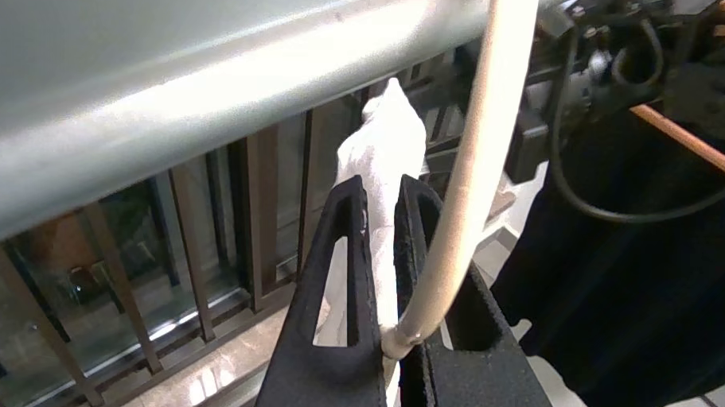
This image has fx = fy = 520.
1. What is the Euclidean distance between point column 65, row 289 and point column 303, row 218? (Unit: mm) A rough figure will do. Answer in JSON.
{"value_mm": 468}
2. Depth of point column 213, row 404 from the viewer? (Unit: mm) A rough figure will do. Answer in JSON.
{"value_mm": 1079}
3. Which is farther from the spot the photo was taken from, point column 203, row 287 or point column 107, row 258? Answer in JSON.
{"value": "point column 203, row 287"}
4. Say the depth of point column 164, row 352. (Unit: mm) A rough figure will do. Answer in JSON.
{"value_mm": 1061}
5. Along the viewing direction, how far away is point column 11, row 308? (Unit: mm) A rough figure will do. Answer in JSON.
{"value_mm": 732}
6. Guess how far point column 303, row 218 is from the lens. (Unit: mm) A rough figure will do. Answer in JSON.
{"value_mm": 1087}
